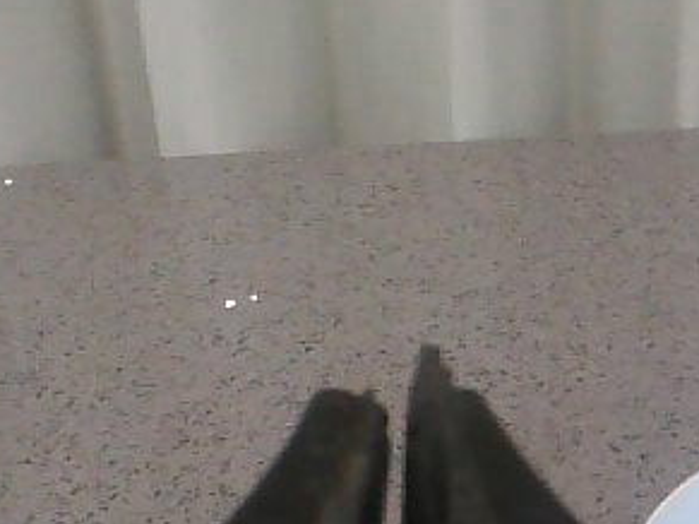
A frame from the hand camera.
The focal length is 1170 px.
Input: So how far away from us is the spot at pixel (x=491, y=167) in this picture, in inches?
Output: 26.1 in, roughly.
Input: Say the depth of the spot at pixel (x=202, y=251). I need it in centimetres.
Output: Estimated at 60.4 cm.
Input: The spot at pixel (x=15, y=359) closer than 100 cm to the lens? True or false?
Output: true
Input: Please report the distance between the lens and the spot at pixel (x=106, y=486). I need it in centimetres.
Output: The spot at pixel (x=106, y=486) sits about 44.2 cm away.
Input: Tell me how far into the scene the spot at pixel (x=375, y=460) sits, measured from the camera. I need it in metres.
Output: Somewhere near 0.105 m.
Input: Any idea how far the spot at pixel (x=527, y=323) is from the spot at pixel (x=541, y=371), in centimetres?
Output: Best guess: 3.8 cm.
